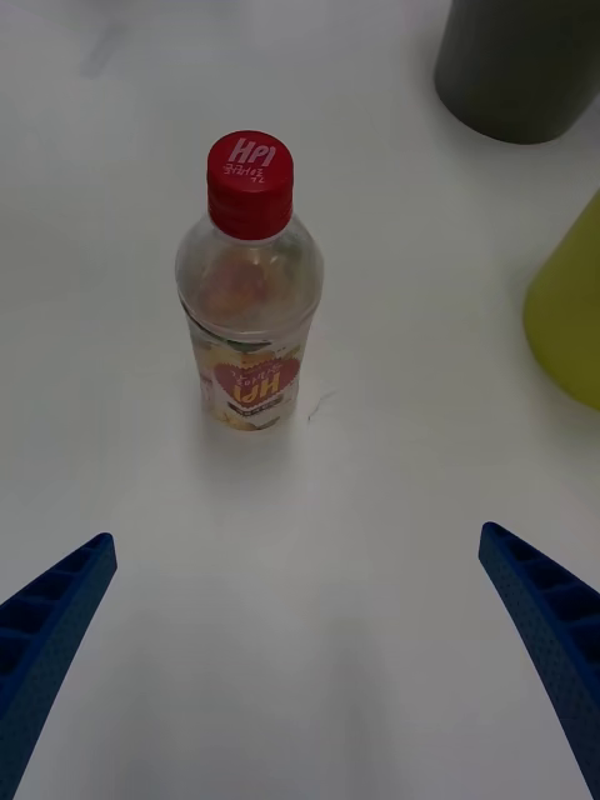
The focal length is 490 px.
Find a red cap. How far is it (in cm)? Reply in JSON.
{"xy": [249, 184], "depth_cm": 16.1}
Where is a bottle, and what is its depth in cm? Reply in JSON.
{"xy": [249, 288], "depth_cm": 19.7}
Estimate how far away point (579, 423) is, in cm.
37.2
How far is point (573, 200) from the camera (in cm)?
45.9
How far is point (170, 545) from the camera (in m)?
0.31
